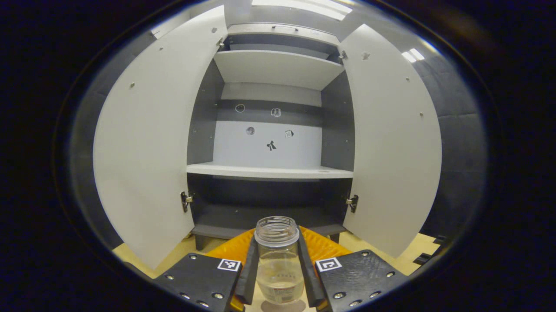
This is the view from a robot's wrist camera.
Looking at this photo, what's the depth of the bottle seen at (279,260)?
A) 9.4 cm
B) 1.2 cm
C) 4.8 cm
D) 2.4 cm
A
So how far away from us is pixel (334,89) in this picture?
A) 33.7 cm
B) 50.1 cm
B
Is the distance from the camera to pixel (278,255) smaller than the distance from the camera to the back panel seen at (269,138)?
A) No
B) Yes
B
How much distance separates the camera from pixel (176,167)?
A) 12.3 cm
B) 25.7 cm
B
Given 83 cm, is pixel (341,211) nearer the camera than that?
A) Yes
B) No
A
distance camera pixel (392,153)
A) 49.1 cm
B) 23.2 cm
B
